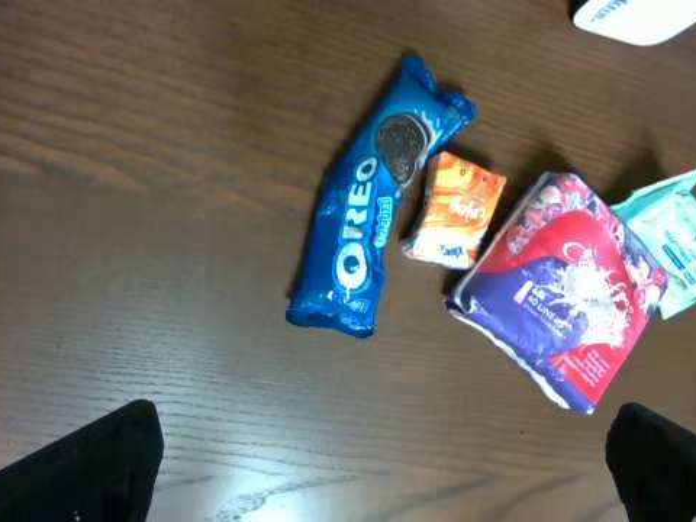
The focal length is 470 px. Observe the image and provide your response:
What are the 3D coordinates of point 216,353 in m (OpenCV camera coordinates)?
(-0.087, 0.061, 0.320)

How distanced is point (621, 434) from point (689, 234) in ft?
1.096

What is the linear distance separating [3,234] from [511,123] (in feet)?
1.128

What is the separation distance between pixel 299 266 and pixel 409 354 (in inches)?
4.15

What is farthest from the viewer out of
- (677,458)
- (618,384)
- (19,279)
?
(618,384)

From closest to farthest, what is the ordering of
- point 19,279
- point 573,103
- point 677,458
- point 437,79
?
point 677,458, point 19,279, point 437,79, point 573,103

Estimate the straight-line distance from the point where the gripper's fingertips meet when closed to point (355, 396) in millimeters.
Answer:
256

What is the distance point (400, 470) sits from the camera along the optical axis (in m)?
0.355

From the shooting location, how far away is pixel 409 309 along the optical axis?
1.137 ft

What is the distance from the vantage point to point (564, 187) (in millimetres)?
306

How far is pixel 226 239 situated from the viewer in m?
0.316

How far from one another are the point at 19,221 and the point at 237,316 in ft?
0.452

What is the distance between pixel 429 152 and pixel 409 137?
0.77 inches

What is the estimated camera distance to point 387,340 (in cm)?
34.5

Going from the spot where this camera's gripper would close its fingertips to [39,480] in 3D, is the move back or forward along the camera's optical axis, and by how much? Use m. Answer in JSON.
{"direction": "back", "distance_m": 0.028}

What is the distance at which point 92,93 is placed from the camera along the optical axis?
0.293m

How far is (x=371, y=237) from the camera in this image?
30.2 centimetres

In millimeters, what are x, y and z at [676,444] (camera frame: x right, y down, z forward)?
(52, 29, 71)

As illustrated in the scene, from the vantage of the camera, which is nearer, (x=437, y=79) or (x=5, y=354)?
(x=5, y=354)

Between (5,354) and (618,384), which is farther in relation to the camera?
(618,384)

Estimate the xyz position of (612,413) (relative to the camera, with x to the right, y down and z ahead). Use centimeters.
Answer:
(23.1, 13.4, 39.3)

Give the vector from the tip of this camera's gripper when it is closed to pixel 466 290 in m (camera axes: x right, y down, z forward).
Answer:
(0.073, -0.014, 0.215)

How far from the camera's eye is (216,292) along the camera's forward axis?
31.7 centimetres

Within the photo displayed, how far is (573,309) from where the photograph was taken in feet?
0.987

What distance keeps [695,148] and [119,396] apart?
493 millimetres

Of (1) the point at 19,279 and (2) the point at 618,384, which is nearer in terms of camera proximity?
(1) the point at 19,279

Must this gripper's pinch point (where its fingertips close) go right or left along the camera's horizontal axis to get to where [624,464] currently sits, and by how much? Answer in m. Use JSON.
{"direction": "right", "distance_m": 0.047}
